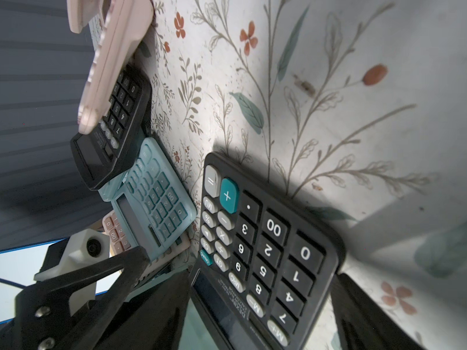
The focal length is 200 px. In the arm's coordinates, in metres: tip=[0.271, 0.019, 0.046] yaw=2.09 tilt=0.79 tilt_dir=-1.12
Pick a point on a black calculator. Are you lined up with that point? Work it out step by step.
Black calculator: at (263, 251)
Going straight down, the gripper lands at: (294, 254)
Error right in the picture ≈ -0.021 m
Error up in the picture ≈ -0.010 m
Picture right, in the arm's axes = (cos(yaw), sin(yaw)) = (cos(2.09), sin(2.09)) = (-0.496, 0.868)
Picture up, in the arm's axes = (-sin(yaw), cos(yaw)) = (-0.868, -0.496)
Move = error right × picture right + error up × picture up = -0.021 × (-0.496, 0.868) + (-0.010) × (-0.868, -0.496) = (0.019, -0.013) m
Goal = tip + move = (0.271, 0.019) + (0.019, -0.013) = (0.290, 0.006) m
Length of the move = √(0.019² + (-0.013)²) = 0.023 m
Lined up (within 0.02 m)? 0.023 ≥ 0.02, so no
